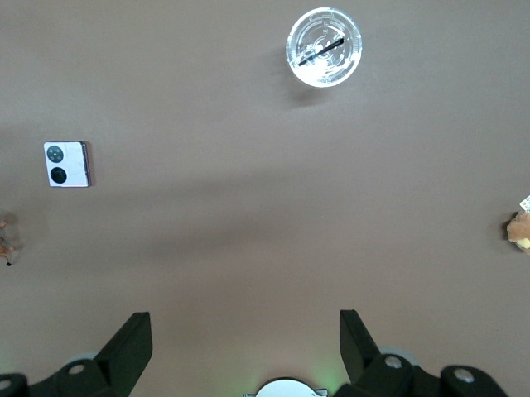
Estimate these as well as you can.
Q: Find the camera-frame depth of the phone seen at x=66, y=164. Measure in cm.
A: 60.2 centimetres
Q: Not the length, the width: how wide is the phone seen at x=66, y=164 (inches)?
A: 3.2 inches
